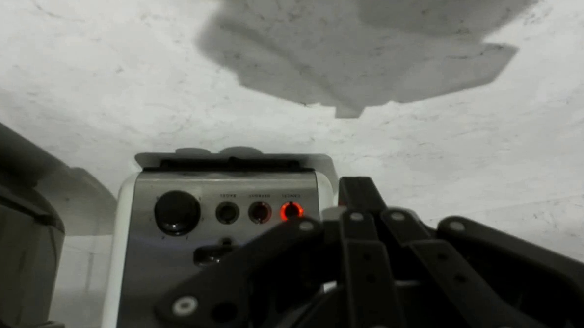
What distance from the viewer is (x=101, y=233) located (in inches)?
24.50

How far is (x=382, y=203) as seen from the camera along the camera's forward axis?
141 mm

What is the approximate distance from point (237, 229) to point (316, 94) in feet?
0.368

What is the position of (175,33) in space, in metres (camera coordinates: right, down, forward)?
(-0.050, -0.056, 0.155)

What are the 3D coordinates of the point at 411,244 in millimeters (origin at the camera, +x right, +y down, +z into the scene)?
(34, 23, 104)

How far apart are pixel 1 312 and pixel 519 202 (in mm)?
532

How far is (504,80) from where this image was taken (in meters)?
0.197

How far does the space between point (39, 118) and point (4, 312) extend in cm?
13.4

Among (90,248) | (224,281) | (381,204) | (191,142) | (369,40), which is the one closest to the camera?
(224,281)

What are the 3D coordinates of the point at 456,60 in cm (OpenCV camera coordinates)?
(8.1, -5.1, 17.9)

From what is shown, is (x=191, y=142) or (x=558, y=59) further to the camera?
(x=191, y=142)

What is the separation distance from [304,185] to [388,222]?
0.486 feet

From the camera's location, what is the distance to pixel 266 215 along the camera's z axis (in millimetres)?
260

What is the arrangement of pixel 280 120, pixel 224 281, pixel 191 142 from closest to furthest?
pixel 224 281 → pixel 280 120 → pixel 191 142

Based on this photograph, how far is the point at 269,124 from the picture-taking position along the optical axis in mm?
241

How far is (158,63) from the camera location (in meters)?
0.174

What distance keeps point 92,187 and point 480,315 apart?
1.240 feet

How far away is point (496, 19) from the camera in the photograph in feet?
0.499

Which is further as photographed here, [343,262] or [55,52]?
[55,52]

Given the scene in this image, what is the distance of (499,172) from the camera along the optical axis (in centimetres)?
34.3

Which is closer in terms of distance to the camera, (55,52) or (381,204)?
(381,204)

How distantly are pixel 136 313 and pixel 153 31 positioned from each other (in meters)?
0.171

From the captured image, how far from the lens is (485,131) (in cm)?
25.8
